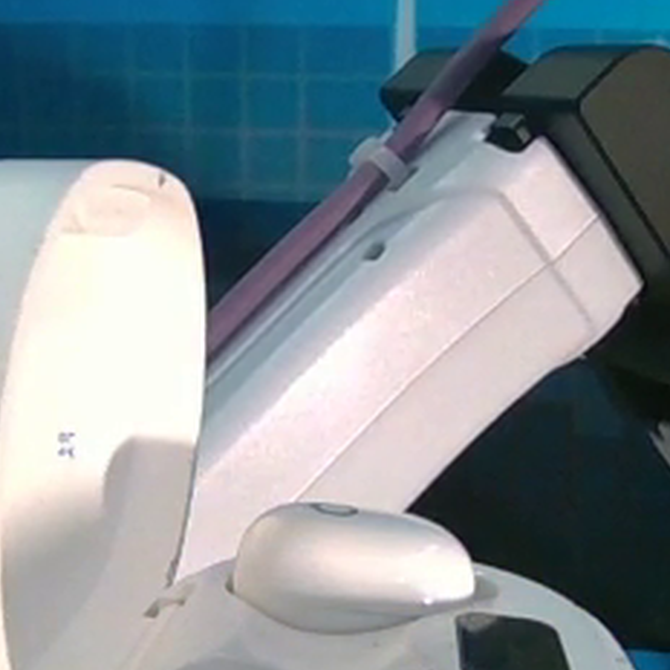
Is this statement true or false: the earbud at x=336, y=570 is not to the right of the lid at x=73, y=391?
Answer: False
Which way, left or right, should the view swing so the shot moves off the earbud at x=336, y=570 and onto the lid?
Answer: Left
If the robot must leave behind whichever item appears nearer the bottom of the photo, which of the earbud at x=336, y=570 or the lid does it take?
Answer: The lid
